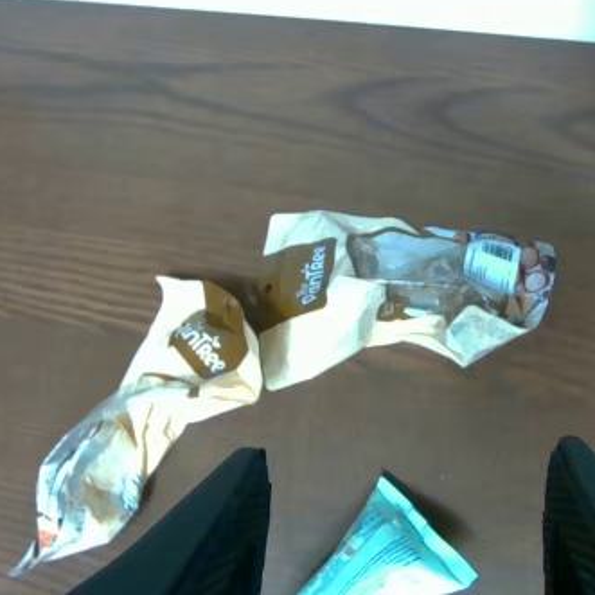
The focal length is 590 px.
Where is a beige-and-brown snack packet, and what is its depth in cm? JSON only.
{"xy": [193, 378], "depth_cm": 38.5}
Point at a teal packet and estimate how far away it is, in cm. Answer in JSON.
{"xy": [396, 559], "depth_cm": 34.0}
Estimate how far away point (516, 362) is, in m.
0.428
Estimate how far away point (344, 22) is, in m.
0.585
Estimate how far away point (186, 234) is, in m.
0.488
